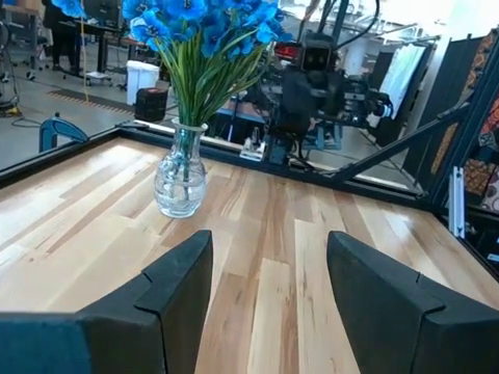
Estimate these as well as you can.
**State the lateral offset of the vase with respect to the gripper tips. Answer in cm.**
9.6 cm to the left

**How deep is the vase relative to the fingertips, in the gripper's pointing direction? Answer in cm.**
33.2 cm

